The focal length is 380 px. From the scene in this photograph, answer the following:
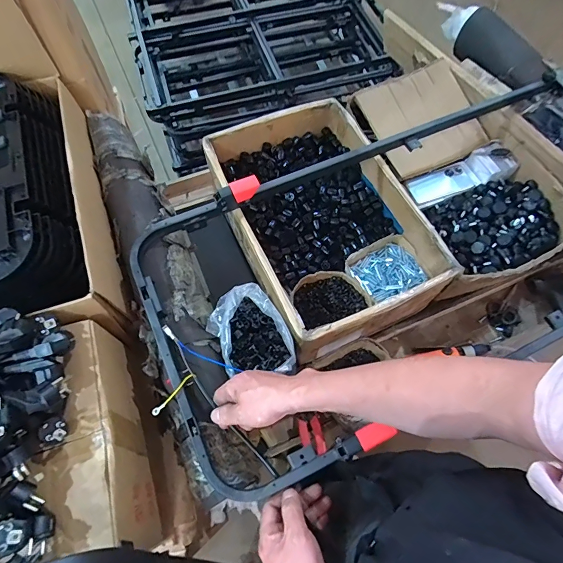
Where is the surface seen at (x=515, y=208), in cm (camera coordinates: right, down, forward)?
(54.1, -16.8, 88.1)

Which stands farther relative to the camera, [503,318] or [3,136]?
[503,318]

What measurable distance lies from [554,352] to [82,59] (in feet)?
4.044

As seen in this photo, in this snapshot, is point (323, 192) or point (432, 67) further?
point (432, 67)

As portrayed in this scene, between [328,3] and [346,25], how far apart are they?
13.8cm

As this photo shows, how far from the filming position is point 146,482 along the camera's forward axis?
60.1cm

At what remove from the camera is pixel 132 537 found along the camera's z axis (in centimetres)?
51.0

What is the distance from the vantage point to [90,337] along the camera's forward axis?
1.904 feet

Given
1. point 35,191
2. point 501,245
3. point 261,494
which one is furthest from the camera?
point 501,245

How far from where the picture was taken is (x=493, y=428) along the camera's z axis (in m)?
0.395

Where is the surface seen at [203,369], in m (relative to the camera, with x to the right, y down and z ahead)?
(-0.129, 0.146, 0.631)

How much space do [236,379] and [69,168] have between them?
1.623 ft

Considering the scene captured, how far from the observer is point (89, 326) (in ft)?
1.936

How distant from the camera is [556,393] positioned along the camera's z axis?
31.3 cm

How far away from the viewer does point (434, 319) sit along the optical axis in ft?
2.962

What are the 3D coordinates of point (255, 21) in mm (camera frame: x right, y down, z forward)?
(-115, -1157, 1692)

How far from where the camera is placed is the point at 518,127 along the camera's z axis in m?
0.914

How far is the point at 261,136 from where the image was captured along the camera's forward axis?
931 mm

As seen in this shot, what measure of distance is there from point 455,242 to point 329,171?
0.338m

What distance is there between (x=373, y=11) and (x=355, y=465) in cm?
199.4

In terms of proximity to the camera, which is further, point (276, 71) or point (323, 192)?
point (276, 71)

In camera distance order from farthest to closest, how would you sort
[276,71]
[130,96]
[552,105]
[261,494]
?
1. [130,96]
2. [276,71]
3. [552,105]
4. [261,494]

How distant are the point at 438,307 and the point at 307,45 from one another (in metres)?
2.036
